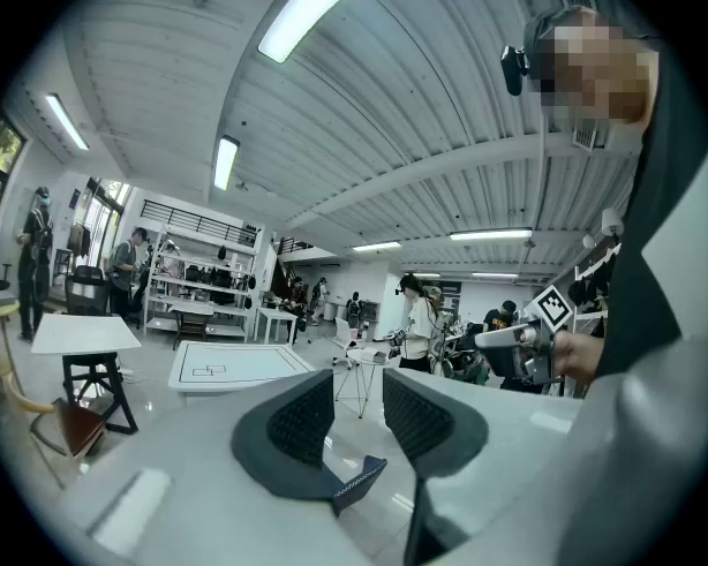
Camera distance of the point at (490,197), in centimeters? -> 183.7 cm from the camera.
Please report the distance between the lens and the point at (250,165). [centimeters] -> I'd estimate 202.9 cm.
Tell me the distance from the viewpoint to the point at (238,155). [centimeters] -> Approximately 179.1 cm.
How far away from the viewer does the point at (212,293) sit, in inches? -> The depth is 127.4 in.
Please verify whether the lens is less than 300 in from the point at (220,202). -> Yes.
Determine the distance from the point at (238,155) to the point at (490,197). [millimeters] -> 3453 mm
